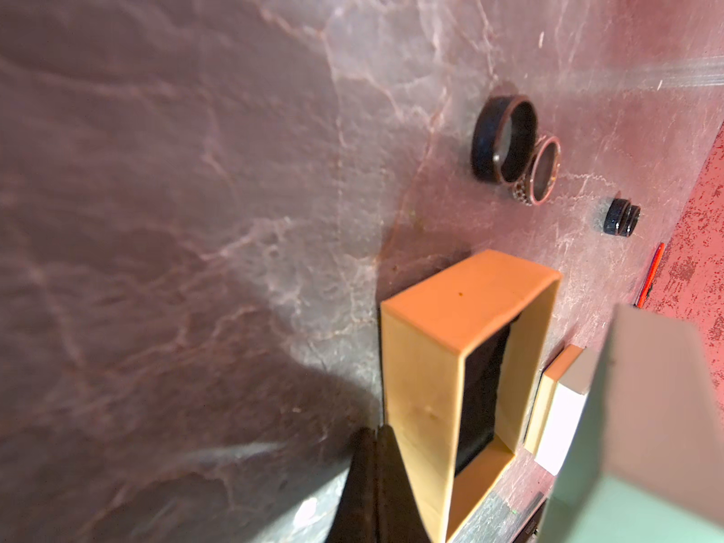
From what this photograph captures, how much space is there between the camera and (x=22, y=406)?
0.042 metres

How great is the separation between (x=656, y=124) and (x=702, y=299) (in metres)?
0.536

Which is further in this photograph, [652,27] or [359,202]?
[652,27]

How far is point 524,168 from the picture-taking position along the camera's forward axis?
0.301 ft

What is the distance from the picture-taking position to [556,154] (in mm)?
104

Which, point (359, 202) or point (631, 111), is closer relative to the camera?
point (359, 202)

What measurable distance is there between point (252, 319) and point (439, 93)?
0.205ft

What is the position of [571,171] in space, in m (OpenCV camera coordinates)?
(0.096, -0.043, 0.135)

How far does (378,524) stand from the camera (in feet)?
0.211

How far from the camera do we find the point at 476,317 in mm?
72

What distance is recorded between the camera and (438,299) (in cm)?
7.9

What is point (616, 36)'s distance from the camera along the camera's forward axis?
0.400 ft

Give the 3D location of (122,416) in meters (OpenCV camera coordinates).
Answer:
(-0.038, 0.021, 0.050)

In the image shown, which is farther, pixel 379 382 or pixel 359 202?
pixel 379 382

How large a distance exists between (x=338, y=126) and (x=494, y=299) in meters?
0.054

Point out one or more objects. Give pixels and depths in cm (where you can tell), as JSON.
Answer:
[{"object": "paler ring", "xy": [540, 172]}, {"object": "wide black ring", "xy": [505, 138]}, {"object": "tan inner tray", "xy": [420, 376], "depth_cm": 7.6}]

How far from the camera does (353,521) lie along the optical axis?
62 mm

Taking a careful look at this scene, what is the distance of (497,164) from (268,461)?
3.62 inches
